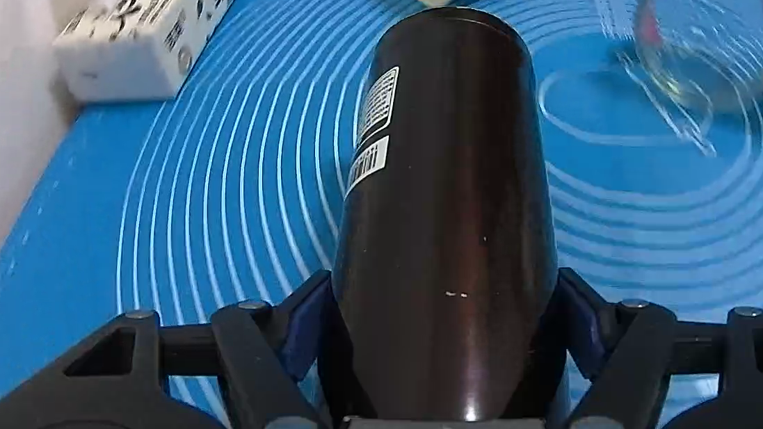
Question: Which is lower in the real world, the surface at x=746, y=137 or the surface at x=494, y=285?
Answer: surface at x=746, y=137

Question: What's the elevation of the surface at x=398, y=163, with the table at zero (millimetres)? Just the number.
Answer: 78

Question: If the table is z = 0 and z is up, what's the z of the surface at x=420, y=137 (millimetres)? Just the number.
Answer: 79

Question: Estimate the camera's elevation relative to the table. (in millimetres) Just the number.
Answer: 182

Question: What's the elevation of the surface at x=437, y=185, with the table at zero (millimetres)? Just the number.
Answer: 79

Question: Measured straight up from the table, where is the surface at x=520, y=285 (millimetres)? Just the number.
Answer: 73

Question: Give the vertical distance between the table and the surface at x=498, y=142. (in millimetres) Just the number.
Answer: 76

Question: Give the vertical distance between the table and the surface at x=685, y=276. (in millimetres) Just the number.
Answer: 0

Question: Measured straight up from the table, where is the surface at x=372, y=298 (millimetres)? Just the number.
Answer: 77

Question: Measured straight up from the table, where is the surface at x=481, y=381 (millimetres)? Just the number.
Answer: 78

